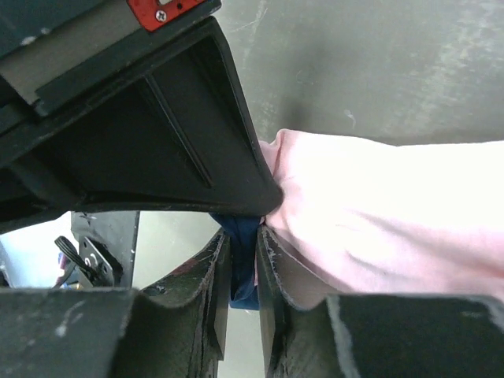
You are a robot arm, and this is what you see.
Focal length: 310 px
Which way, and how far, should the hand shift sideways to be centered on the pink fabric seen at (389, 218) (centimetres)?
5.2 to the right
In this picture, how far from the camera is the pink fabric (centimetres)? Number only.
10.7
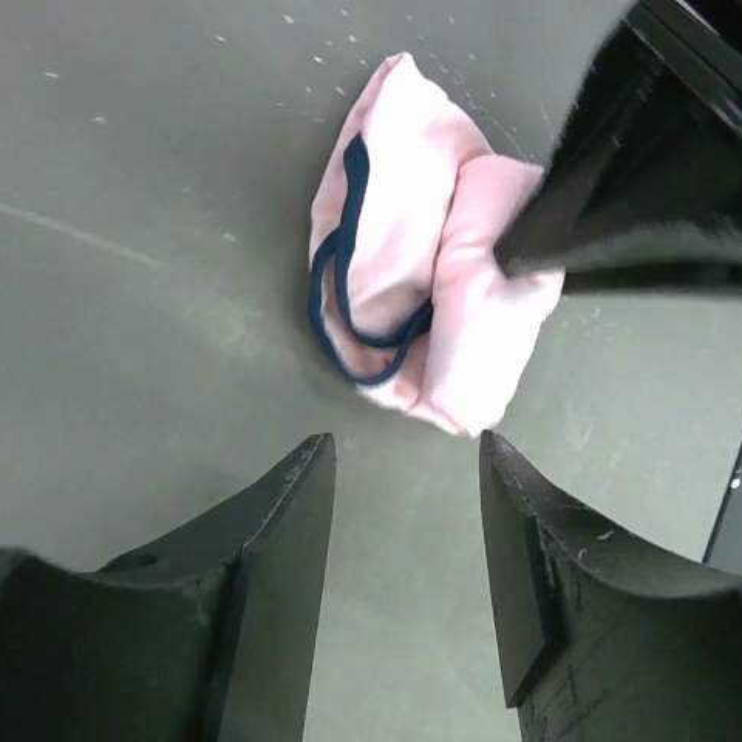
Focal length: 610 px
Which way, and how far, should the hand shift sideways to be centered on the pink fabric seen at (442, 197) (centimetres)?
1.2 to the right
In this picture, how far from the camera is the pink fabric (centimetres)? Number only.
20.5
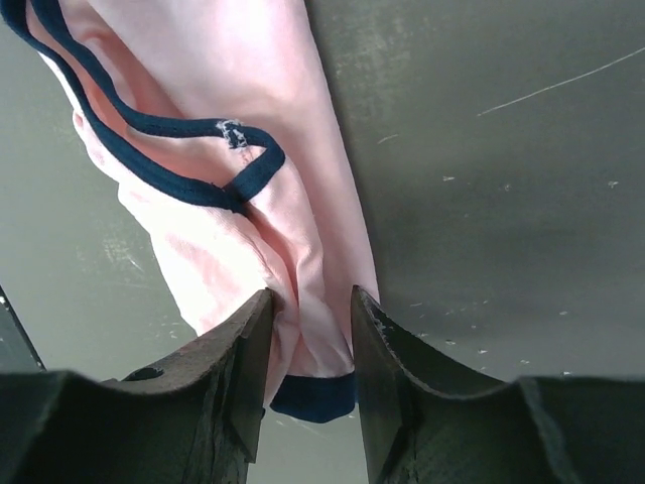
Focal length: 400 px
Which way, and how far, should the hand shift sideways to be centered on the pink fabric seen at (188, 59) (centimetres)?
4.1 to the left
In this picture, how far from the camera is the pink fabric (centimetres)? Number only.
13.1
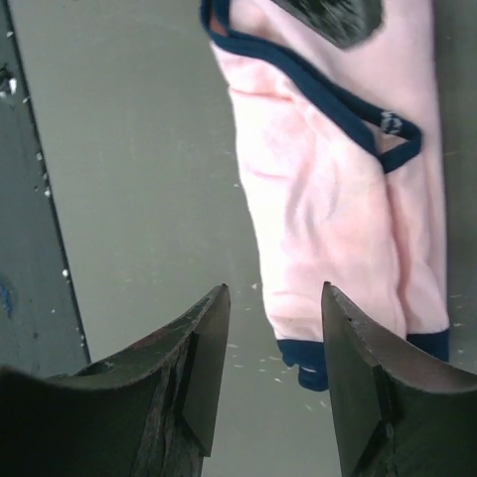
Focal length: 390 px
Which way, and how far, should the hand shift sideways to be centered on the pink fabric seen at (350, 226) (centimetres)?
3.1 to the right
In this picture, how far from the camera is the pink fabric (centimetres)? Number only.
16.6
